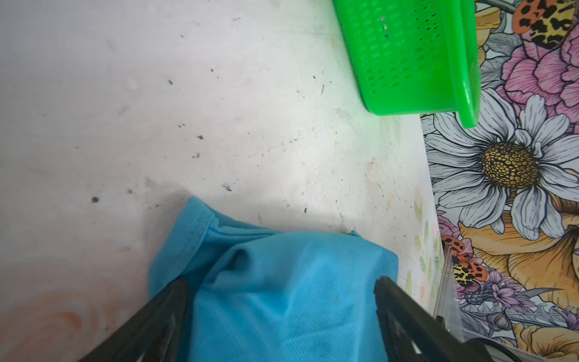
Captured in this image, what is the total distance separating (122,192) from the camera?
8.7 cm

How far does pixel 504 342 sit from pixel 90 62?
38.22 inches

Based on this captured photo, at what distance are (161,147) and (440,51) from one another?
21.7 cm

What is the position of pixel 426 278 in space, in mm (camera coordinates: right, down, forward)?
(280, 189, 392)

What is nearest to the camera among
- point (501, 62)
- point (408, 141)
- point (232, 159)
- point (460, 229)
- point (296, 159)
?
point (232, 159)

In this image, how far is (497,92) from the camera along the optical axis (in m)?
0.416

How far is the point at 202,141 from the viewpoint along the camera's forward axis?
11.2cm

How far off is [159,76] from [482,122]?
610 millimetres

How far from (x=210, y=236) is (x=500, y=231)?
690 mm

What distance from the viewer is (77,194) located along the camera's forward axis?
0.078 metres

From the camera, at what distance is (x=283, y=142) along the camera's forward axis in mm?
154

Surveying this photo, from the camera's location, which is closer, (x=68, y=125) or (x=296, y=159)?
(x=68, y=125)

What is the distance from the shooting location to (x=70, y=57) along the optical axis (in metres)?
0.079

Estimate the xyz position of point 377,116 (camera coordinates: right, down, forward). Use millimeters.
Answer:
(131, -74, 280)

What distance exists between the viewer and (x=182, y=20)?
0.109m

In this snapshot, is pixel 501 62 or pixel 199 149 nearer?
pixel 199 149

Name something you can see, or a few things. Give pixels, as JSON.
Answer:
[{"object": "green mesh basket", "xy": [407, 62]}, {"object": "cloth", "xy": [282, 313]}]

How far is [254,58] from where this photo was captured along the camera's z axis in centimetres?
14.1
